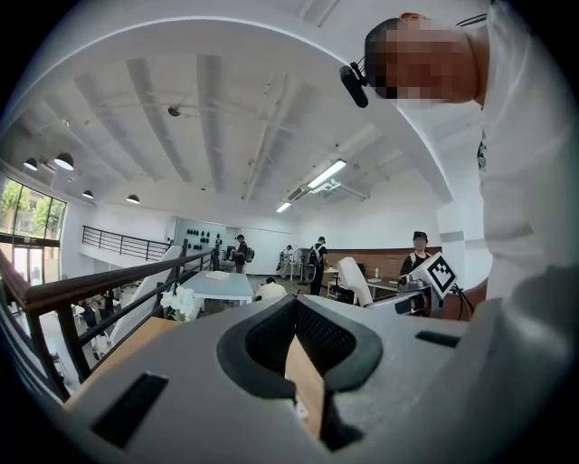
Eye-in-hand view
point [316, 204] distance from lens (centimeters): 513
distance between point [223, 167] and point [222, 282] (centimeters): 368
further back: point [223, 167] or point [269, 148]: point [223, 167]
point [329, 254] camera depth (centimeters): 454
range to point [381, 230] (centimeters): 297
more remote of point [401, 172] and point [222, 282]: point [401, 172]
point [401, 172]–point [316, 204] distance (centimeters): 307
